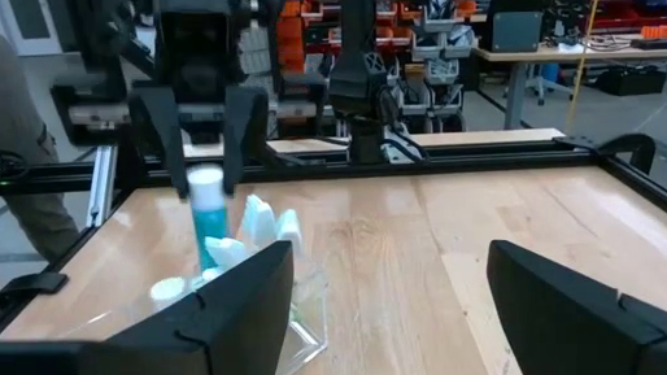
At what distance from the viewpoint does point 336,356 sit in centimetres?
33.6

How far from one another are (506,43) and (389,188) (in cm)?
178.6

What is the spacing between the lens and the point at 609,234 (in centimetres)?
46.6

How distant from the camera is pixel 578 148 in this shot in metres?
0.651

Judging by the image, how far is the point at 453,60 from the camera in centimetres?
209.4

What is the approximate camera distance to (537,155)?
645 millimetres

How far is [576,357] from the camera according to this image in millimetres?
68

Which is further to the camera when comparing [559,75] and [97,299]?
[559,75]

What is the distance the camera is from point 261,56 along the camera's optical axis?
2549 millimetres

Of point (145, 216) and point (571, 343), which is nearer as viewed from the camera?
point (571, 343)

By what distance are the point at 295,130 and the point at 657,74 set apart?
5044mm

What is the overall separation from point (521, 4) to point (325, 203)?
1.902m

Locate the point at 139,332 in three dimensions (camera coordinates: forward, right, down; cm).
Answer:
(6.2, -2.8, 2.1)

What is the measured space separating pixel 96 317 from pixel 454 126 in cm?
215.4

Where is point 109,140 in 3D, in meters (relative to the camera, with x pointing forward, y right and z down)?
(0.307, -0.162, -0.034)

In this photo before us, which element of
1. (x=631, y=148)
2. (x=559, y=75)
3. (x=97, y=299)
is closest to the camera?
(x=97, y=299)

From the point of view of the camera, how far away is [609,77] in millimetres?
4167

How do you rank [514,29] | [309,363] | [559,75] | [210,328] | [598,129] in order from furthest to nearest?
[559,75] > [598,129] > [514,29] > [309,363] > [210,328]

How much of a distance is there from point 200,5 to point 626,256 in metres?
0.467

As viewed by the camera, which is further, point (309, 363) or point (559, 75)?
point (559, 75)

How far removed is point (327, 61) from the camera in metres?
2.250

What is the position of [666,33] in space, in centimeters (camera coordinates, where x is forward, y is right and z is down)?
(225.3, 188.4, -87.4)

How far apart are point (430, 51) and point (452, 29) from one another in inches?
5.80
